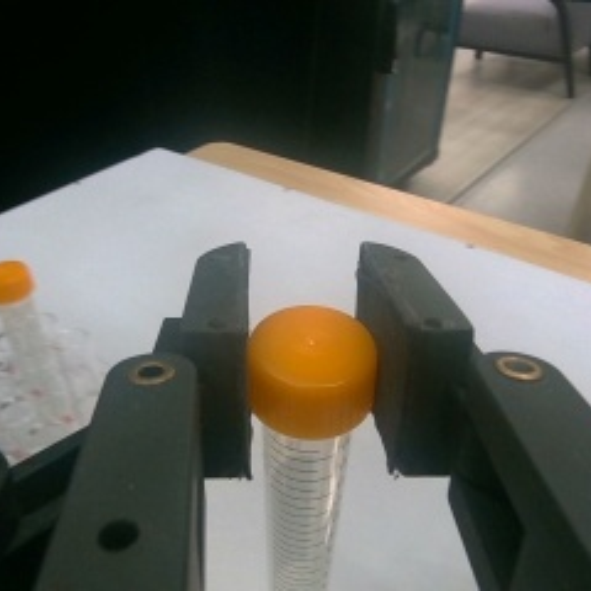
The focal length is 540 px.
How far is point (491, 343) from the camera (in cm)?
37.2
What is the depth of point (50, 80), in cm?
108.7
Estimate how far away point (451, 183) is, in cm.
217.3
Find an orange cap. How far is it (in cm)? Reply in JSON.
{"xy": [311, 345], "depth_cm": 8.6}
